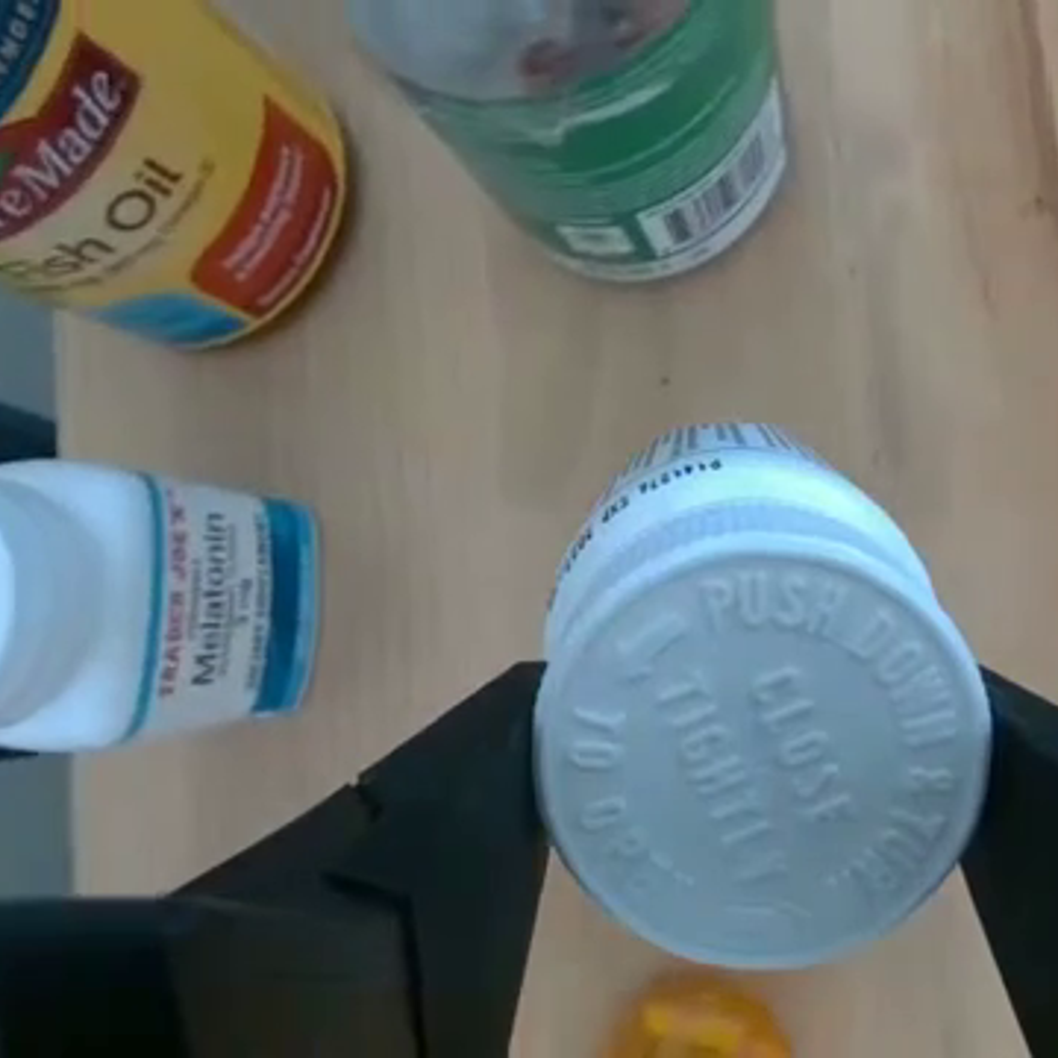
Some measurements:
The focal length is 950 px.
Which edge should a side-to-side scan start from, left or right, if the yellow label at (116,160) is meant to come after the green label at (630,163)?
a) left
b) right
b)
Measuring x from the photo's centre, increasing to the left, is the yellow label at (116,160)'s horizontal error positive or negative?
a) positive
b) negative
a)
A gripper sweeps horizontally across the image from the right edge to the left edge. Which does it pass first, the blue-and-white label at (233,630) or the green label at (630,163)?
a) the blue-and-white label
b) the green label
b)
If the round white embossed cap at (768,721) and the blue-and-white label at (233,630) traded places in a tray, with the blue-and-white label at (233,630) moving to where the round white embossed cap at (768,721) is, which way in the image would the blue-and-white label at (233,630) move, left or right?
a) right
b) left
a)
